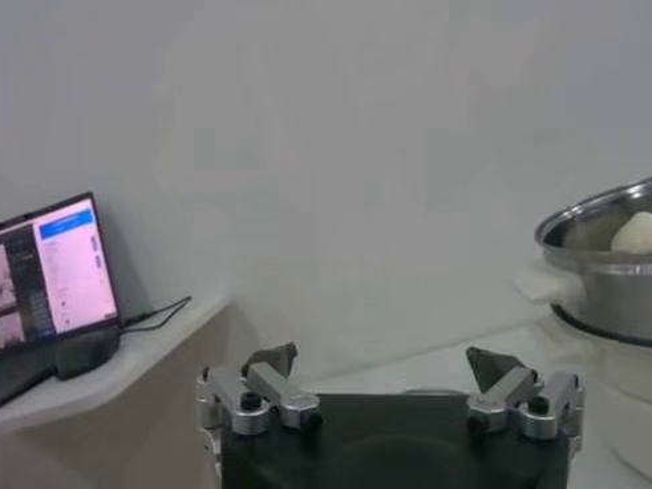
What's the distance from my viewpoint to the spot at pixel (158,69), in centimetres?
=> 76.3
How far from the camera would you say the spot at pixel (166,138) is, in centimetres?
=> 78.6
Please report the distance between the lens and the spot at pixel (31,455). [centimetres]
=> 98.7
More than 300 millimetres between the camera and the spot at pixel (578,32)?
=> yep
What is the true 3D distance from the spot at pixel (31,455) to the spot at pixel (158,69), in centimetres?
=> 85.2
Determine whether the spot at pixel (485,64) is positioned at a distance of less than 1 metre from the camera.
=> yep
